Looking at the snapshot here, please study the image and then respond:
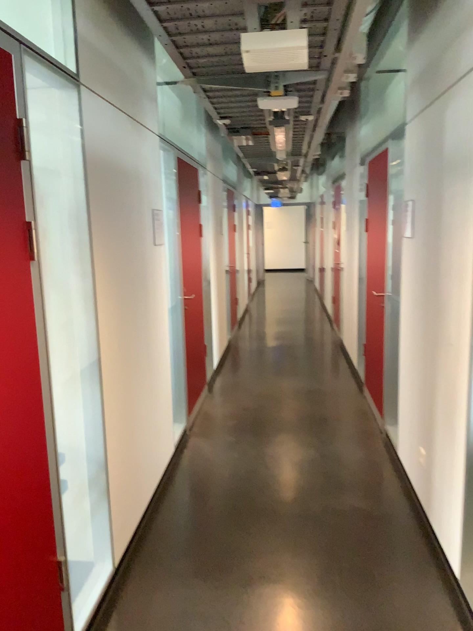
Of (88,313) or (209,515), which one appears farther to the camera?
(209,515)

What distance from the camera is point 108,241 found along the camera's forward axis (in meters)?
2.33

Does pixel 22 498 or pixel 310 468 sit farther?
pixel 310 468

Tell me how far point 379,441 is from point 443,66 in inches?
99.7

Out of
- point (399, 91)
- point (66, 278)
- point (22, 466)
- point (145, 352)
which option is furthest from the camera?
point (399, 91)

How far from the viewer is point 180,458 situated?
3664 mm

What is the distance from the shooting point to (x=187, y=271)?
4.15 metres

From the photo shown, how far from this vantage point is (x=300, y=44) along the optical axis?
2086mm

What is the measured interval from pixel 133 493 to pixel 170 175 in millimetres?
2078

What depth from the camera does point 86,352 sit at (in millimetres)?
2145

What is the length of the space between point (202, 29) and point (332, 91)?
45.2 inches

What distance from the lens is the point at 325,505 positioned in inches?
118

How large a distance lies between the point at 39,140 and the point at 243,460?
100 inches

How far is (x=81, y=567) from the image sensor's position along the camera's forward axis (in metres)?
1.99

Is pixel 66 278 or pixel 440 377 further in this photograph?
pixel 440 377

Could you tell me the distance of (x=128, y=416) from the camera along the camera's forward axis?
266 centimetres

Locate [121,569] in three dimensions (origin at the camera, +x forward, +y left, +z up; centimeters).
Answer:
(245, 54, -122)

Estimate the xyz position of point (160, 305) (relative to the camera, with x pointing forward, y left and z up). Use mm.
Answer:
(3203, 459, 18)

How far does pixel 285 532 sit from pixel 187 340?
1.81 meters

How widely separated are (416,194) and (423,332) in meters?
0.71

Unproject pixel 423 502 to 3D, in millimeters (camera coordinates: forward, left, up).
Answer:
(2715, -972, -1002)

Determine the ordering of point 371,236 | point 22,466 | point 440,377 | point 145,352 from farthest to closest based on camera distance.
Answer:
point 371,236, point 145,352, point 440,377, point 22,466

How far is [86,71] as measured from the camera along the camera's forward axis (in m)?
2.07
